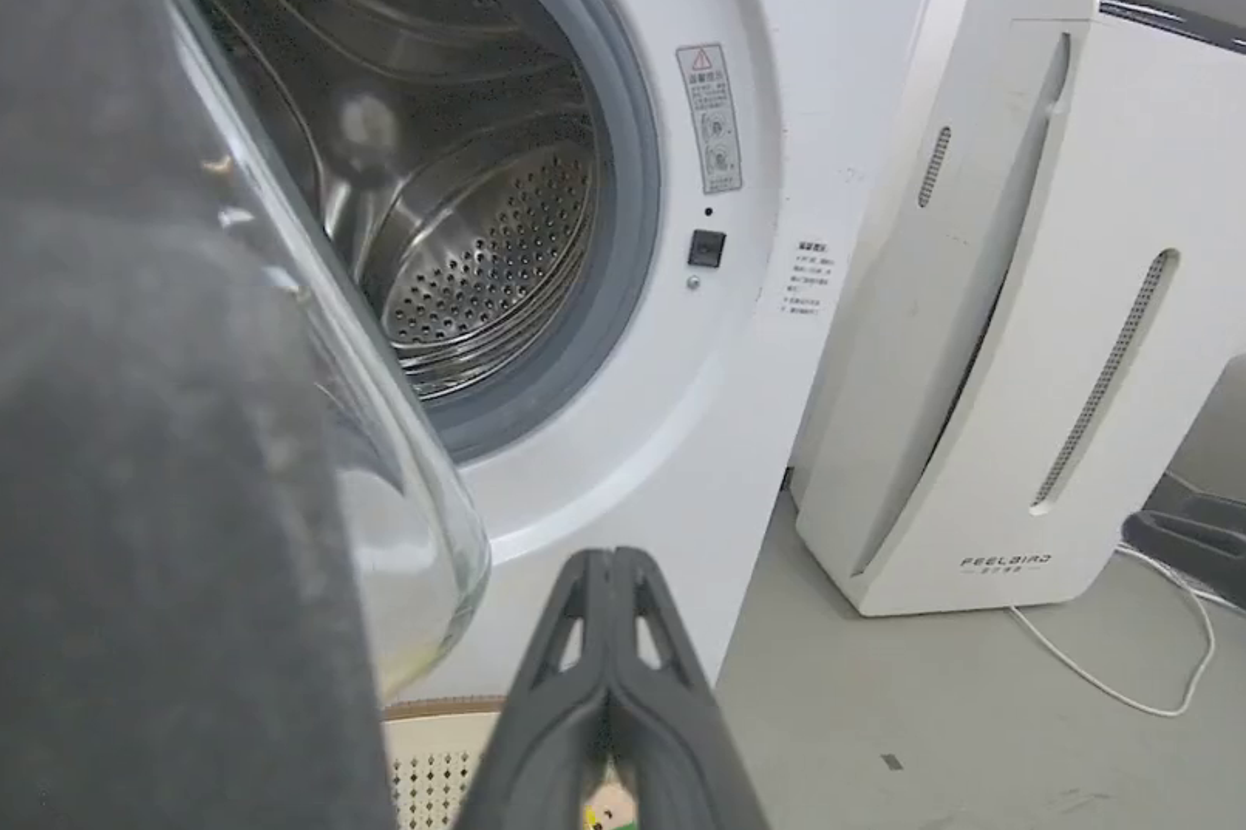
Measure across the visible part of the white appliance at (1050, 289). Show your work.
Physical size ≈ 39.8 cm
Edges: (892, 224), (1225, 361)
Apparent size = √((1225 - 892)² + (361 - 224)²) = 360 px
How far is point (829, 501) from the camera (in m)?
1.04
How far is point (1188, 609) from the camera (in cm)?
110.1
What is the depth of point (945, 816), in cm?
72.8
